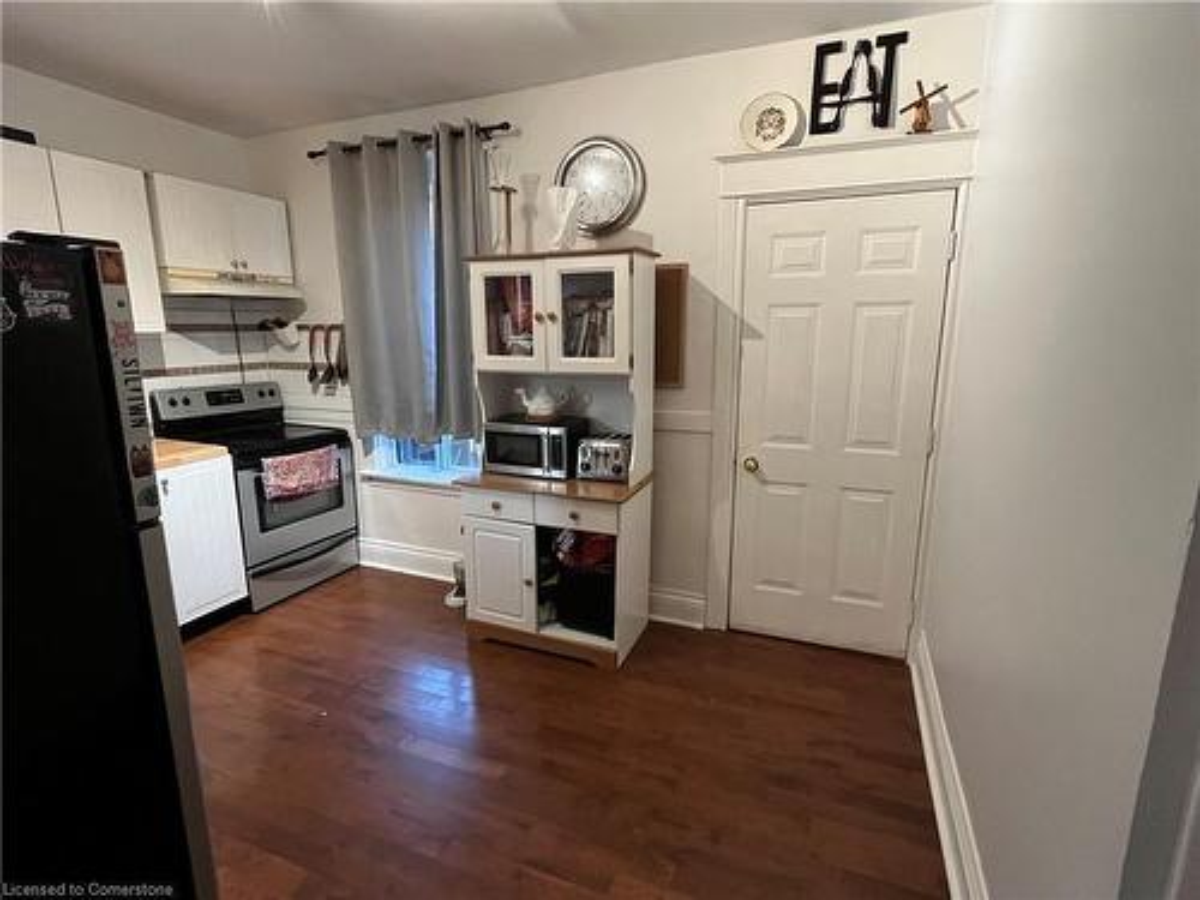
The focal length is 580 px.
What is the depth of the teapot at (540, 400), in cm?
279.0
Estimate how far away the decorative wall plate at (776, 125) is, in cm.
236.9
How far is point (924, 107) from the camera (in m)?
2.181
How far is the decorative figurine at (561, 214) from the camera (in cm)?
252.9
